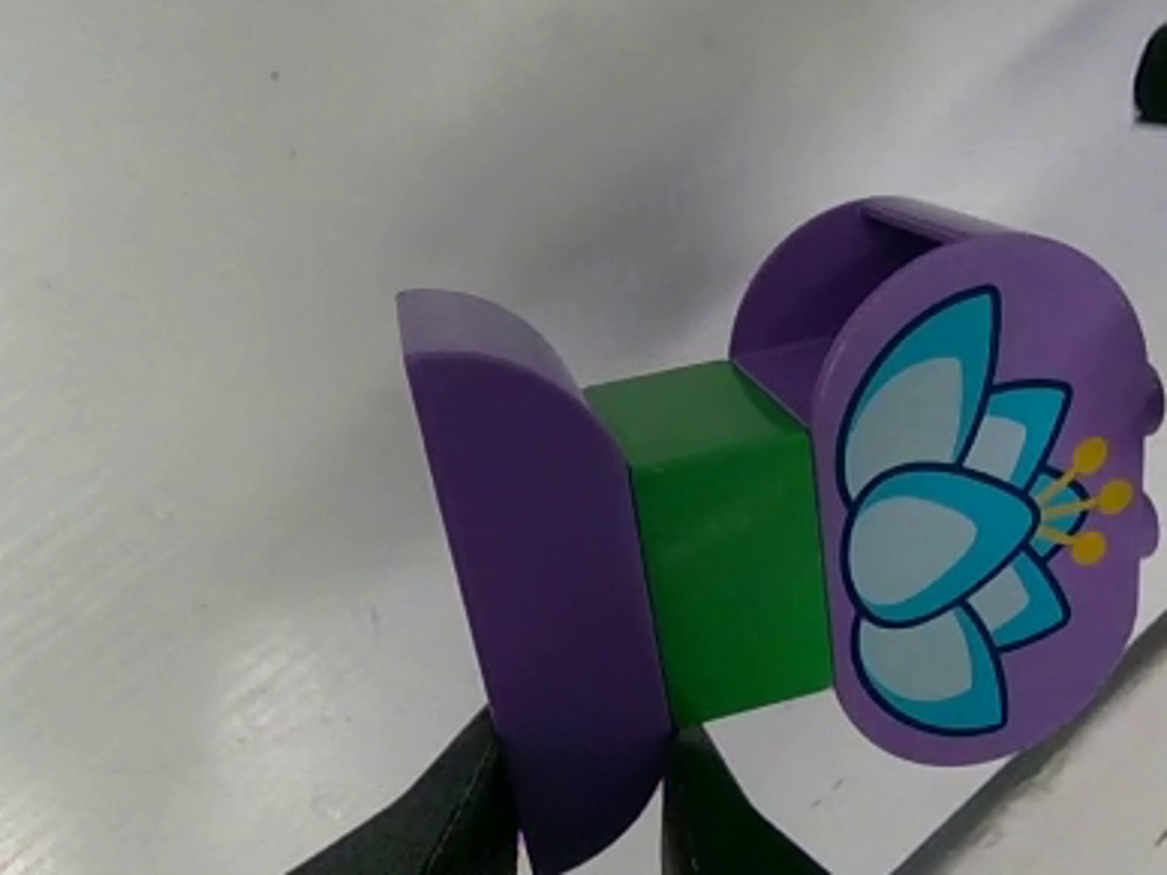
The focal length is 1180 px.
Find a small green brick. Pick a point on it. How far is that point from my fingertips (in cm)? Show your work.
Where the fingertips would meet: at (590, 728), depth ≈ 14.9 cm
Small green brick: at (717, 458), depth ≈ 11.5 cm
Forward = object depth - fingertip depth = 11.5 - 14.9 = -3.4 cm
Right of the fingertips ≈ 1.4 cm
Down from the fingertips ≈ -3.0 cm
Straight-line distance = sqrt(forward^2 + right^2 + down^2) = sqrt((-3.4)^2 + 1.4^2 + (-3.0)^2) = 4.7 cm
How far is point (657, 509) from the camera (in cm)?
11.6
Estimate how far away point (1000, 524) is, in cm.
12.3
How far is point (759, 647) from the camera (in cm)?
12.6
